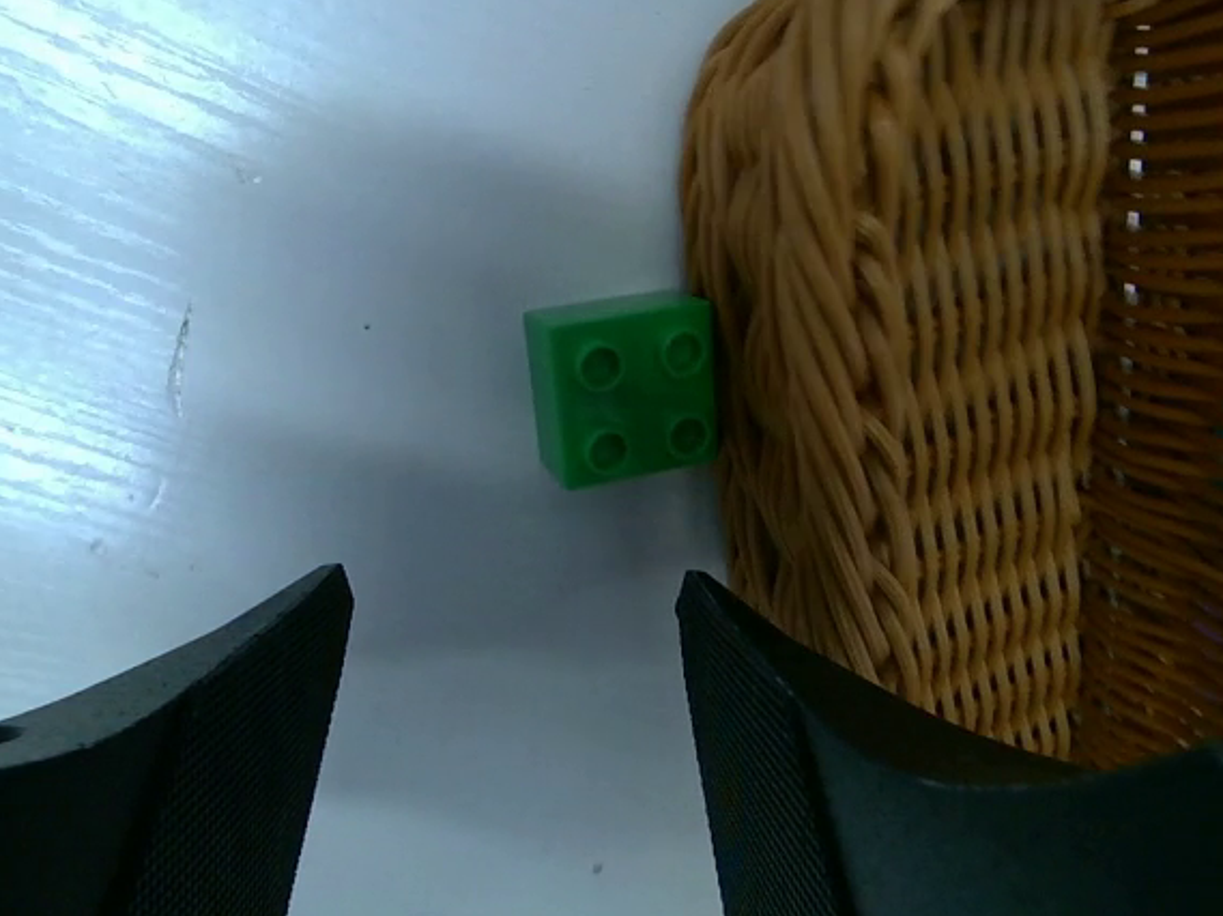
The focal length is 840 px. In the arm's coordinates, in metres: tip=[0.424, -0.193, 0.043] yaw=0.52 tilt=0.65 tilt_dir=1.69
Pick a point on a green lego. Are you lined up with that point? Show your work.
Green lego: pixel (620, 364)
Where the gripper would land if lowered straight down: (478, 534)
Offset right in the image ≈ 0.021 m
Offset up in the image ≈ 0.037 m
Image right, in the arm's axes = (cos(yaw), sin(yaw)) = (cos(0.52), sin(0.52)) = (0.868, 0.497)
Image up, in the arm's axes = (-sin(yaw), cos(yaw)) = (-0.497, 0.868)
Move = offset right * image right + offset up * image up = 0.021 * (0.868, 0.497) + 0.037 * (-0.497, 0.868) = (0.000, 0.043) m
Target = tip + move = (0.424, -0.193) + (0.000, 0.043) = (0.424, -0.150) m
Length of the move = sqrt(0.000^2 + 0.043^2) = 0.043 m
Lined up (within 0.02 m)? 0.043 >= 0.02, so no
